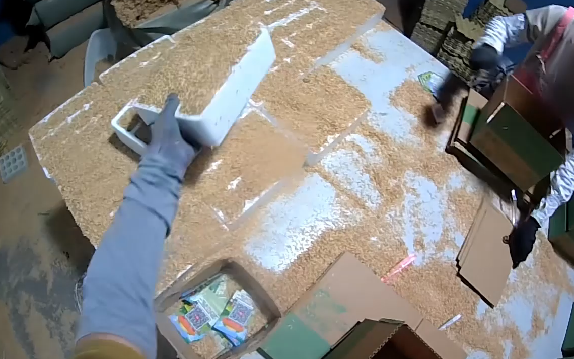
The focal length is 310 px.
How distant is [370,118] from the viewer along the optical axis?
857 millimetres

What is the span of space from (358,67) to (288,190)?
49.7 cm

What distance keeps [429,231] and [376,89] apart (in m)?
0.460

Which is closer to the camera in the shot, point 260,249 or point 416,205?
point 260,249

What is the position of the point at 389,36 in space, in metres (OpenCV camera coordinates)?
(0.388, -0.529, 1.024)

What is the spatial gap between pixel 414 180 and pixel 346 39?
494 millimetres

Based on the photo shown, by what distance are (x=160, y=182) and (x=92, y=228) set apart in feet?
0.958

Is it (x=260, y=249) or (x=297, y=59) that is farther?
(x=297, y=59)

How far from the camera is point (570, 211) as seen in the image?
687mm

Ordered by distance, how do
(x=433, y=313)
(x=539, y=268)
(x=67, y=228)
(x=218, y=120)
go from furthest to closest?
(x=67, y=228), (x=539, y=268), (x=433, y=313), (x=218, y=120)

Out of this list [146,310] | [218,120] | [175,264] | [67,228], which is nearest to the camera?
[146,310]

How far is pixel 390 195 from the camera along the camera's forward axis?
0.760 m

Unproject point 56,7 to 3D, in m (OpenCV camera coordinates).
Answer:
(-1.523, -1.068, 1.356)

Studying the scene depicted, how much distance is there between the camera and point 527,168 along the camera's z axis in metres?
0.693

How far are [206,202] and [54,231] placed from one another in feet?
3.865

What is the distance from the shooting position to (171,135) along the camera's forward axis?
420mm

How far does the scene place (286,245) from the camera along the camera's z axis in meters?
0.668

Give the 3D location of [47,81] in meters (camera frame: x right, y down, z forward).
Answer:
(-1.686, -0.628, 1.597)

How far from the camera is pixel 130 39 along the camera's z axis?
1529 mm

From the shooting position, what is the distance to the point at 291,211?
706 millimetres

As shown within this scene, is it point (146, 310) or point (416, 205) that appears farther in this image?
point (416, 205)

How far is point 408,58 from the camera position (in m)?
1.003

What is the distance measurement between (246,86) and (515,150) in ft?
2.421
